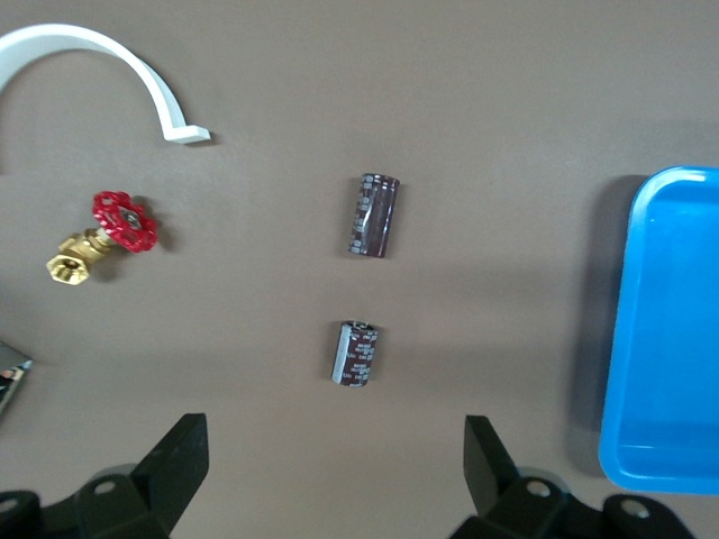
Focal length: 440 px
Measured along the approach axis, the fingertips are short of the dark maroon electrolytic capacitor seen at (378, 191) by 0.168 m.
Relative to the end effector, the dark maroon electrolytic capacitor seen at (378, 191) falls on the right.
